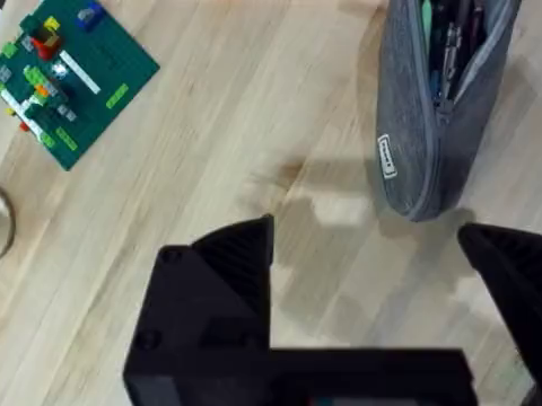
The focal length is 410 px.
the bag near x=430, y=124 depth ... 31 cm
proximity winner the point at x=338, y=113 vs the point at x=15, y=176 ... the point at x=338, y=113
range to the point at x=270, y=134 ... 43 cm
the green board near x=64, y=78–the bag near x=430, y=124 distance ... 40 cm
